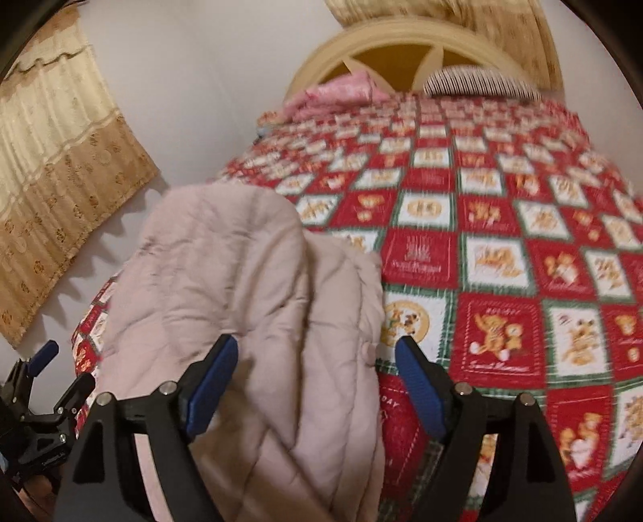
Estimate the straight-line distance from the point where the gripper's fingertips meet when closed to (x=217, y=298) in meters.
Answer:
0.068

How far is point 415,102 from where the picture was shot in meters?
0.872

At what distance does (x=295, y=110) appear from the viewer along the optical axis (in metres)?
1.164

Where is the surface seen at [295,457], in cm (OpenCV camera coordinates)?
(-0.9, 8.8, 9.5)

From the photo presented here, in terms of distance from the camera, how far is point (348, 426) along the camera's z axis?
0.107 m

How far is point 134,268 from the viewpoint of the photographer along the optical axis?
204 millimetres

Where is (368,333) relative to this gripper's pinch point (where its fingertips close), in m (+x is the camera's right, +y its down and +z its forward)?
(0.035, 0.002, 0.026)

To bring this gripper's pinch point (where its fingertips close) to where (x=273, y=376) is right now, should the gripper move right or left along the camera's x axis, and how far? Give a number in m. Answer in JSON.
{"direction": "left", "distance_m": 0.020}

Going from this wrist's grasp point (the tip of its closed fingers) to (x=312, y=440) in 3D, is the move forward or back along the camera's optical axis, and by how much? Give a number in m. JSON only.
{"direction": "back", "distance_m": 0.028}

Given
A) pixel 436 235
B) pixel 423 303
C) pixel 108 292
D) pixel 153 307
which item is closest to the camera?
pixel 153 307

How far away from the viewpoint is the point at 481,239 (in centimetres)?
25.2

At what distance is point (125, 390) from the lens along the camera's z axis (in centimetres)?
11.3

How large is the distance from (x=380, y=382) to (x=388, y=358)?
0.023 m

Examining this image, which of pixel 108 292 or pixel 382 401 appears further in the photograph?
pixel 108 292

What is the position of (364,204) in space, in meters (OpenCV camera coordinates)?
(0.082, -0.113, 0.379)

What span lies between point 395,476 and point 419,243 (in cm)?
25.1

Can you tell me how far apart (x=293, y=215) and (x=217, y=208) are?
0.057 meters

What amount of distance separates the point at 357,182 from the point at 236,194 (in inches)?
12.72

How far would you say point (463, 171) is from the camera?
0.359 metres

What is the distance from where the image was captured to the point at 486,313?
191 mm

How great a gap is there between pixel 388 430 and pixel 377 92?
141.8 centimetres

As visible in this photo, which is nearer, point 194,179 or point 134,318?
point 134,318

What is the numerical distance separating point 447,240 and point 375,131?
549mm

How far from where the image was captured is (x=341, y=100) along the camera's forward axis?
101.1cm

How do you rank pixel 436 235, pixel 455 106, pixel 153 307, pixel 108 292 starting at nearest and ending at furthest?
pixel 153 307
pixel 436 235
pixel 108 292
pixel 455 106

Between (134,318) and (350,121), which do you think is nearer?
(134,318)

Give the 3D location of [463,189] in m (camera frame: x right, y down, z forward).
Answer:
(0.240, -0.137, 0.326)
